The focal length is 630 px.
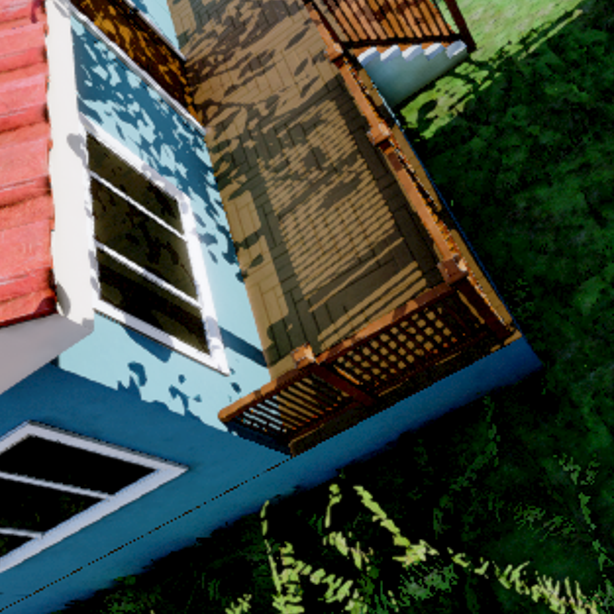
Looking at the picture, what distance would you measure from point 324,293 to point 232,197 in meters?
1.83

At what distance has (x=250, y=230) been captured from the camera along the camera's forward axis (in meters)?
6.34

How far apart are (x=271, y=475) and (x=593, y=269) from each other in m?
3.15

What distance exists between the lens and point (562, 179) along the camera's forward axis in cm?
566

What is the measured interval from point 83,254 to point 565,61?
5336mm

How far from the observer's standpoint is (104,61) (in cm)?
592

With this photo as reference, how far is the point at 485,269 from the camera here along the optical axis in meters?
5.34

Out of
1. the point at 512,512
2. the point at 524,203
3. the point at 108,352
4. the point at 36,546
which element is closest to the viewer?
the point at 108,352

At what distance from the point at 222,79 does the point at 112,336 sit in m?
4.87

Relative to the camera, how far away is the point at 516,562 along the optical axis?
4.70m

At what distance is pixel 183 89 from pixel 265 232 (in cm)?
273

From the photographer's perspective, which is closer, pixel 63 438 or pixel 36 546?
pixel 63 438

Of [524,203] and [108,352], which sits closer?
[108,352]

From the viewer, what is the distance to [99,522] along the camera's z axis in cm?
508

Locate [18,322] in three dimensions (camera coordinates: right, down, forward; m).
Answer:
(-1.14, 0.05, 2.46)

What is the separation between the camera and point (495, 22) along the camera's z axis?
6767mm

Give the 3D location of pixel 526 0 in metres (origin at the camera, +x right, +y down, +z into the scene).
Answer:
(2.39, -3.36, 6.68)

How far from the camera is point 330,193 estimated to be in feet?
19.6

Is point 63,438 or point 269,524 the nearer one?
point 63,438

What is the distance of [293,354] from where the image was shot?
13.4 feet

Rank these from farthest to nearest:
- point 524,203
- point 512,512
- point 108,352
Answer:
point 524,203 > point 512,512 > point 108,352

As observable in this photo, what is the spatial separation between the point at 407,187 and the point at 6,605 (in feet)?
17.5

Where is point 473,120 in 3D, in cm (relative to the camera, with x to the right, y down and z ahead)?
(172, -194, 640)
